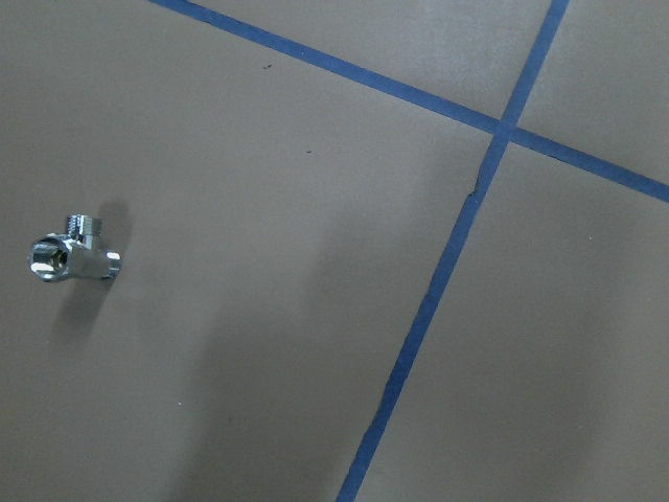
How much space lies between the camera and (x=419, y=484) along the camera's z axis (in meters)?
0.289

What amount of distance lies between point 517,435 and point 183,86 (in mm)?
308

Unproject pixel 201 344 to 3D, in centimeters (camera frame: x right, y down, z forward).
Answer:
(-8.6, 6.1, 30.8)

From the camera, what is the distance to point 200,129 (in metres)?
0.322

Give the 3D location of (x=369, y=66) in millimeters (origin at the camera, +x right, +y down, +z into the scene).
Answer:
(22, -120, 316)

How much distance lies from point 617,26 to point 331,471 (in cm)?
33.0

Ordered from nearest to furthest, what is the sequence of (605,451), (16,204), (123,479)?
(605,451), (123,479), (16,204)

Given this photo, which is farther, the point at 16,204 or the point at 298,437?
the point at 16,204

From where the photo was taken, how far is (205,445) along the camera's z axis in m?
0.302

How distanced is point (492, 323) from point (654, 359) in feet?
0.314

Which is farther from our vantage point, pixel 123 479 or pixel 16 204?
pixel 16 204

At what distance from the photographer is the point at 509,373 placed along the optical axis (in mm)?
291

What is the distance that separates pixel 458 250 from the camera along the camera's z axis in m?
0.300

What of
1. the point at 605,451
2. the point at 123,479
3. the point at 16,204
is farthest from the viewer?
the point at 16,204

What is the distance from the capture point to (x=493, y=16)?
31.3cm

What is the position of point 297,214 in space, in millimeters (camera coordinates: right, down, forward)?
(-25, -22, 311)

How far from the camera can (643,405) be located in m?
0.283

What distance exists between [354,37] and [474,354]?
0.713 ft

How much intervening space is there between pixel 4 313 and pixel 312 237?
21.2 cm

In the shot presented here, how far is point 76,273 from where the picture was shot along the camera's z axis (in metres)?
0.272

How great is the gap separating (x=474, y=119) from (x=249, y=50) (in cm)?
15.5

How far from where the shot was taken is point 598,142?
299 millimetres
